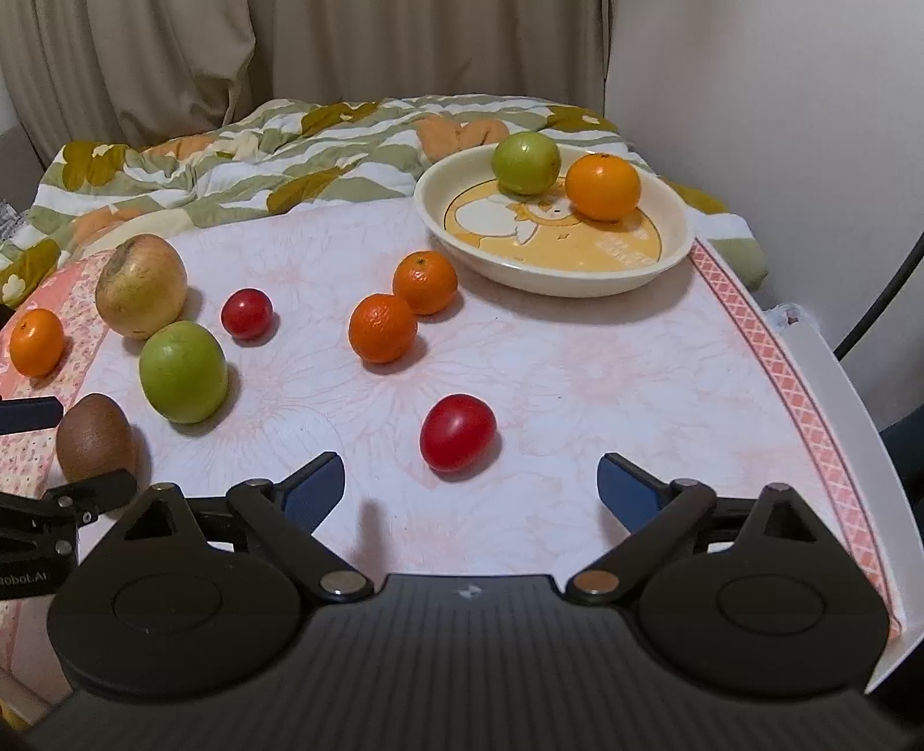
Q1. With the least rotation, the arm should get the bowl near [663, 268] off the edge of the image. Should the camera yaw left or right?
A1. left

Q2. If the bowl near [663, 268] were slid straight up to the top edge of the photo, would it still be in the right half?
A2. yes

